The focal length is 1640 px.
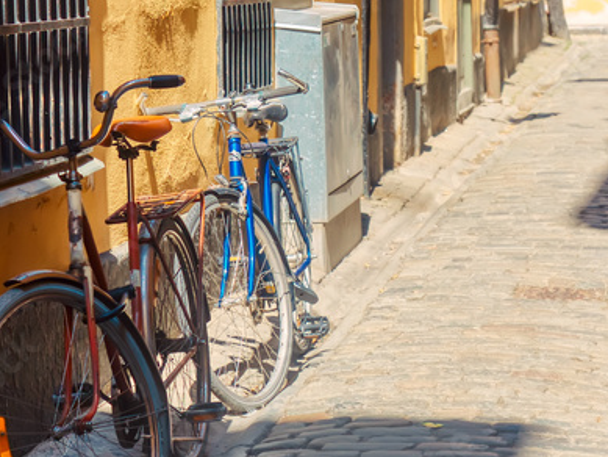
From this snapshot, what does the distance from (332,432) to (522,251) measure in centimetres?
382

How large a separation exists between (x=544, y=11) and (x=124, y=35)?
21.3 metres

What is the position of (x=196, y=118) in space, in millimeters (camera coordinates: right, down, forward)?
(-466, -477, 7083)

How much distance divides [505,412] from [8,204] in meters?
2.15

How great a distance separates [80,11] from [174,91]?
3.60ft

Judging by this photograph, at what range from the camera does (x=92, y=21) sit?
6.45 meters

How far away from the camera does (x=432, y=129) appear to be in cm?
1506

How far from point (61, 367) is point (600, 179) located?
8.42m

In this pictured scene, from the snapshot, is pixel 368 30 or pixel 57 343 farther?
pixel 368 30

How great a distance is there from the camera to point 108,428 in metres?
5.10

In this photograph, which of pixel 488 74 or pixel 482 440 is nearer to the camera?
pixel 482 440

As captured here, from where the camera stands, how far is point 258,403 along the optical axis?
6.60m

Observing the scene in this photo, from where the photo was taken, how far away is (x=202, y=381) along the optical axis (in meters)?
6.14

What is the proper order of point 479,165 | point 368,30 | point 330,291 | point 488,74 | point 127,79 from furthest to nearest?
point 488,74, point 479,165, point 368,30, point 330,291, point 127,79

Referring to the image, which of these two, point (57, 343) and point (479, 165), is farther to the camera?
point (479, 165)

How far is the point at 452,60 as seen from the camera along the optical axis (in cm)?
1632

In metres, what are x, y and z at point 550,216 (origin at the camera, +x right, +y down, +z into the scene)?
(1.67, -0.08, 11.05)

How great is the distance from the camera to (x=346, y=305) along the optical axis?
28.3 feet

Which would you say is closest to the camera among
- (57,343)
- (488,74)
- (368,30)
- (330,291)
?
(57,343)

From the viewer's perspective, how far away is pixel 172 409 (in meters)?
5.89

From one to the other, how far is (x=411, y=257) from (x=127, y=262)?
3.82 metres

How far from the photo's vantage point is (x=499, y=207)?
11.5 metres

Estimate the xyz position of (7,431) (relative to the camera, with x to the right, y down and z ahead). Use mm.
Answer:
(-835, 569, 4655)
